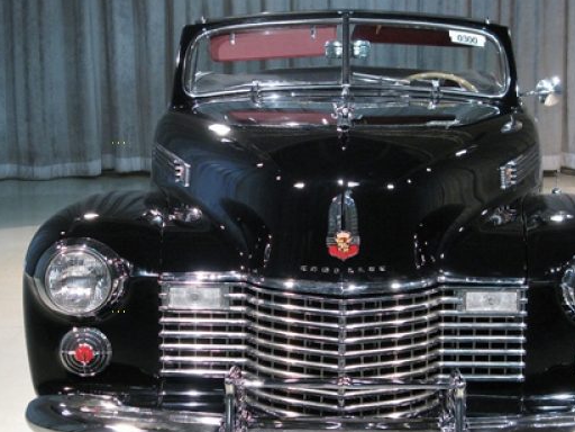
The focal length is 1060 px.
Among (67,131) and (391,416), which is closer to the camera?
(391,416)

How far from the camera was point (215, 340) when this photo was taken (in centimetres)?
271

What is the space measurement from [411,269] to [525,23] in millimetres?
7426

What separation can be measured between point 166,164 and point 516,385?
1283mm

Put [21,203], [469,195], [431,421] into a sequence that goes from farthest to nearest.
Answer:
[21,203] → [469,195] → [431,421]

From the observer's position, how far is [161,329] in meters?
2.73

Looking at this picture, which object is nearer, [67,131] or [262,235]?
[262,235]

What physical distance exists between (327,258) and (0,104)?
7497 millimetres

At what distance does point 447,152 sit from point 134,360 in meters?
1.04

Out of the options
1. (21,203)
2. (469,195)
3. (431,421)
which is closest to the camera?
(431,421)

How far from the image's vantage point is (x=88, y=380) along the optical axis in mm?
2773

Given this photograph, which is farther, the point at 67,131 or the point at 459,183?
the point at 67,131

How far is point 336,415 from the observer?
2606mm

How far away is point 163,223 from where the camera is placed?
2.89 m

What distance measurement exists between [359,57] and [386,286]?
1.29 m

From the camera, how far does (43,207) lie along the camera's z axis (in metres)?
8.06

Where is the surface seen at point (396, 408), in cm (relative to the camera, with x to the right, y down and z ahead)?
(27, 48, 263)

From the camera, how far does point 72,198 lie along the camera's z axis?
8.45 m

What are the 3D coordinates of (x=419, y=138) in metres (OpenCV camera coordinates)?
(0.38, -0.22, 3.03)

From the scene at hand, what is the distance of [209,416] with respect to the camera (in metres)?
2.52

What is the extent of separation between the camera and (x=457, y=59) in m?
9.21

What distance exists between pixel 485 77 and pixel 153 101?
19.5 feet

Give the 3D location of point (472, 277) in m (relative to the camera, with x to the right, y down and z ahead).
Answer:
(0.47, 0.15, 2.65)
